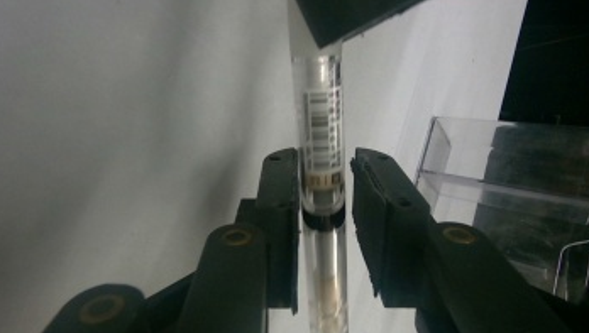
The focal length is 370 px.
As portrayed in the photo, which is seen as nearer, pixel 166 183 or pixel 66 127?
pixel 66 127

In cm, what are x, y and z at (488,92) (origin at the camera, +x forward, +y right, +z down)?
(38.3, 20.3, -7.8)

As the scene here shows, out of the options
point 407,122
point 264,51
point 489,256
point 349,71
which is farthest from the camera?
point 407,122

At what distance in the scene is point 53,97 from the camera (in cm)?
7.3

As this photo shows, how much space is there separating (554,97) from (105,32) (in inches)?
57.34

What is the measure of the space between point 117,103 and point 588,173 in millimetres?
228

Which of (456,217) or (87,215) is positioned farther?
(456,217)

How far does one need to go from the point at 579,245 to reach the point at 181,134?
0.665 feet

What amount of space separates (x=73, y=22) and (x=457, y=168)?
221mm

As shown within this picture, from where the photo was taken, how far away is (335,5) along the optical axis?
0.061 meters

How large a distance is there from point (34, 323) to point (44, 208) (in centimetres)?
2.5

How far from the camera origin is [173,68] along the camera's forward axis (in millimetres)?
93

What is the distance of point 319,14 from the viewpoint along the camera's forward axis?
0.207 feet

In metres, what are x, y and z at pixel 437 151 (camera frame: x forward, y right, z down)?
(0.246, 0.096, -0.010)

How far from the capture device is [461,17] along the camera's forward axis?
0.272 meters

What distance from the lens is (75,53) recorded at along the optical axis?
7.5 cm

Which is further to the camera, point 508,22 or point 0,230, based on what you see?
point 508,22

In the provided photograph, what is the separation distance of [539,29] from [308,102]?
149.5 cm

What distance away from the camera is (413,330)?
30.9cm

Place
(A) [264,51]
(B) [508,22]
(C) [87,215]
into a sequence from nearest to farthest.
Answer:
1. (C) [87,215]
2. (A) [264,51]
3. (B) [508,22]

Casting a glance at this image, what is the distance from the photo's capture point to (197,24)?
0.096m

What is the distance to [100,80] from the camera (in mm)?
80

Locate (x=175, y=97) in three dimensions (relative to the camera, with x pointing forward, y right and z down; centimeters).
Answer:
(9.5, -3.1, -1.8)
